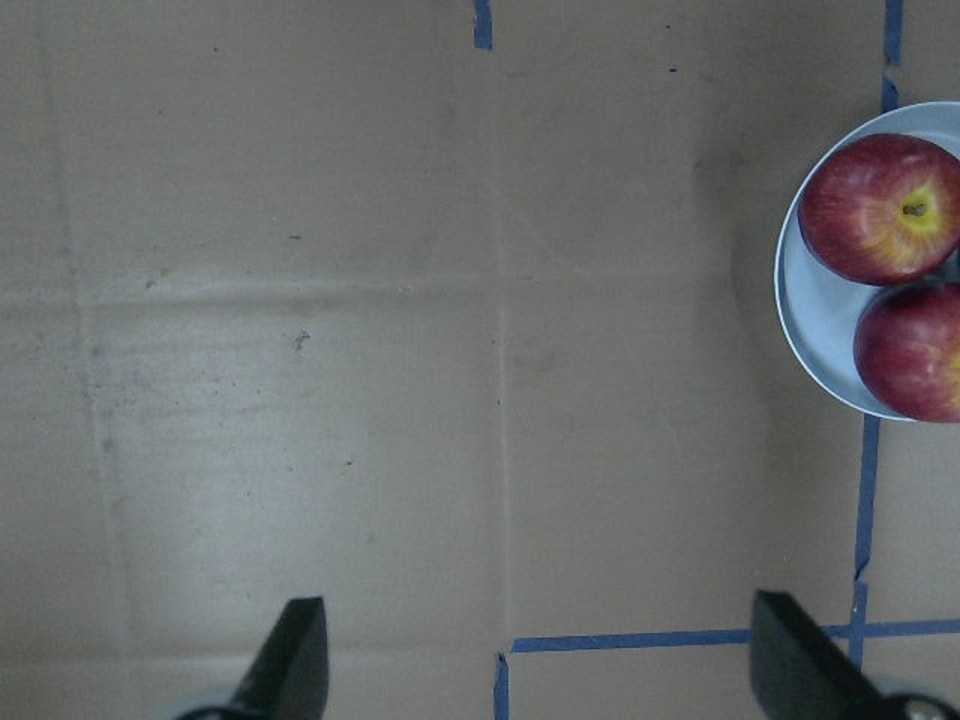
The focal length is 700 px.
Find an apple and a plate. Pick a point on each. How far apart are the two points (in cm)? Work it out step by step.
Apple: at (878, 216), depth ≈ 34.6 cm
Plate: at (821, 306), depth ≈ 41.7 cm
Difference across the image ≈ 4.0 cm
Depth difference = 41.7 - 34.6 = 7.1 cm
Distance = √(difference across the image² + depth difference²) = √(4.0² + 7.1²) = 8.1 cm
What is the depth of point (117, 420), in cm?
43.0
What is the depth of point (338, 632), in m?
0.457
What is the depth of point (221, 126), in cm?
40.1
